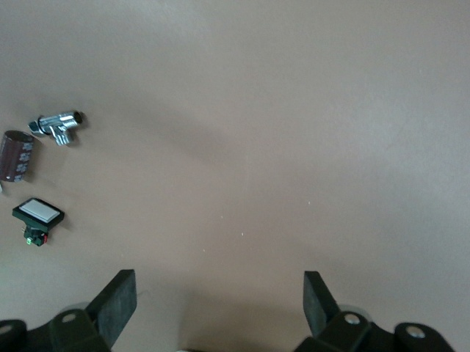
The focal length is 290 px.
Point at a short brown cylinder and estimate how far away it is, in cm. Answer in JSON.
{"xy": [17, 143], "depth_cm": 34.2}
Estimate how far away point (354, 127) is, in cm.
32.2
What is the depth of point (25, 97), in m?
0.350
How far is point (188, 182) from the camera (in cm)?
36.2
